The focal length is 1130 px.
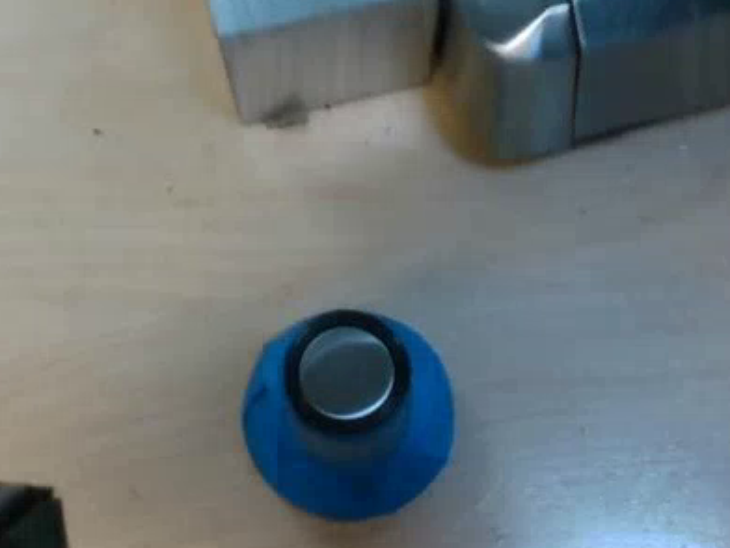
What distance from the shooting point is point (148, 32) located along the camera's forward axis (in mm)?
307

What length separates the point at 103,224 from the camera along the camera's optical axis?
293 mm

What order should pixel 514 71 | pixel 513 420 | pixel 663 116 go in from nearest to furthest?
pixel 514 71
pixel 513 420
pixel 663 116

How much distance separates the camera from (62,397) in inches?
11.08

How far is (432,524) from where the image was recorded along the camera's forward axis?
0.274 metres

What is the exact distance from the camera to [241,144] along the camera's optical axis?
299 mm

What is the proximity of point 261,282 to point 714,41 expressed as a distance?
124 millimetres

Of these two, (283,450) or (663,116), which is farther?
(663,116)

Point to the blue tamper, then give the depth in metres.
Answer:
(347,418), 0.210 metres

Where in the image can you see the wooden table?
(81, 260)

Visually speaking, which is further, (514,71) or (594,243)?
(594,243)

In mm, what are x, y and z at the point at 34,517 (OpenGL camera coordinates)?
(-31, -23, -109)

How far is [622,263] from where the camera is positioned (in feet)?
0.956

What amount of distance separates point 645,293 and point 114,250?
137 millimetres

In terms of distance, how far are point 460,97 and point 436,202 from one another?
2.8 cm

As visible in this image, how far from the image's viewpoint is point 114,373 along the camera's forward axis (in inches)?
11.14

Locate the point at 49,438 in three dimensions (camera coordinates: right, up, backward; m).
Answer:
(-0.077, -0.040, -0.279)

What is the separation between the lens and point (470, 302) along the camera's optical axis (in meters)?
0.288

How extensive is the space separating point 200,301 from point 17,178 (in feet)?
0.188
